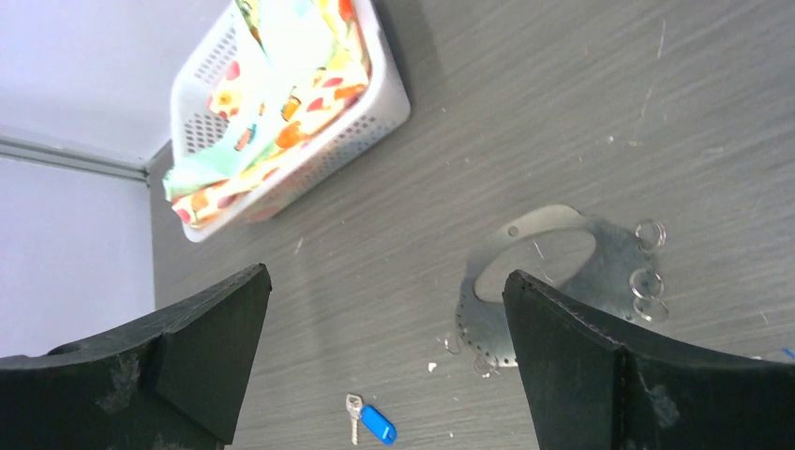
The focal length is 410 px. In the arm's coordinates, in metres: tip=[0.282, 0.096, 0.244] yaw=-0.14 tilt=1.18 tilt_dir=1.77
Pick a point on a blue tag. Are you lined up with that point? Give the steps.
Blue tag: at (373, 421)
Where the gripper would land if lowered straight down: (565, 294)
Offset right in the picture ≈ -0.202 m
Offset up in the picture ≈ -0.129 m
Picture right, in the arm's axes = (cos(yaw), sin(yaw)) = (cos(-0.14), sin(-0.14)) = (0.990, -0.140)
Picture up, in the arm's axes = (-sin(yaw), cos(yaw)) = (0.140, 0.990)
Move = offset right · picture right + offset up · picture up = -0.202 · (0.990, -0.140) + (-0.129) · (0.140, 0.990) = (-0.218, -0.099) m
New position = tip + move = (0.282, 0.096) + (-0.218, -0.099) = (0.064, -0.003) m
Distance to move = √((-0.218)² + (-0.099)²) = 0.239 m
Lined up (within 0.02 m)? 0.239 ≥ 0.02, so no
